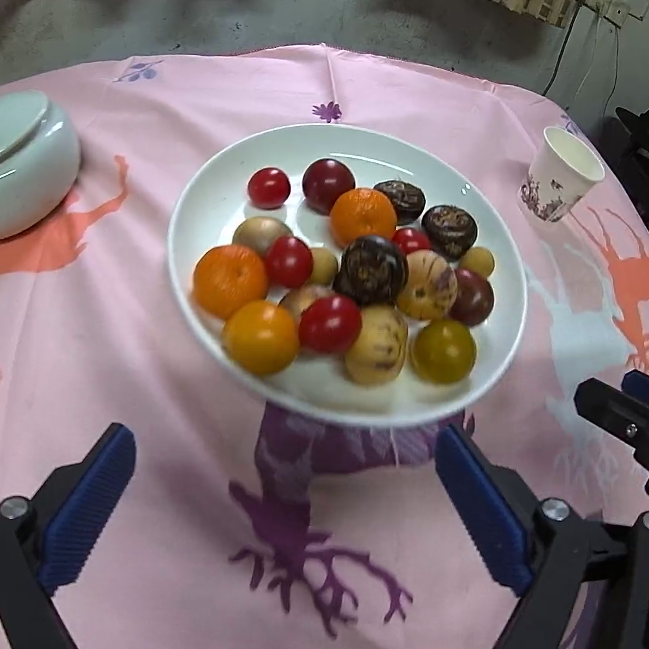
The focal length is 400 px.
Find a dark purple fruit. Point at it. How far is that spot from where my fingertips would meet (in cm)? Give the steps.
Where the fingertips would meet: pixel (282, 420), depth ≈ 13.1 cm
Dark purple fruit: pixel (371, 268), depth ≈ 21.2 cm
Ahead = object depth - fingertip depth = 21.2 - 13.1 = 8.1 cm
Right of the fingertips ≈ 4.8 cm
Down from the fingertips ≈ -6.1 cm
Straight-line distance = √(ahead² + right² + down²) = √(8.1² + 4.8² + (-6.1)²) = 11.2 cm
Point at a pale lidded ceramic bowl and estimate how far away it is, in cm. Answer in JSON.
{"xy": [5, 164], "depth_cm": 22.4}
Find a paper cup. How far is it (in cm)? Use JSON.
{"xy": [561, 173], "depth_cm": 27.1}
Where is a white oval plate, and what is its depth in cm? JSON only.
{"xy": [213, 189], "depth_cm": 28.0}
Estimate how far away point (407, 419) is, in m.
0.199
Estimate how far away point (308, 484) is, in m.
0.211
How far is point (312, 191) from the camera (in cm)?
28.2
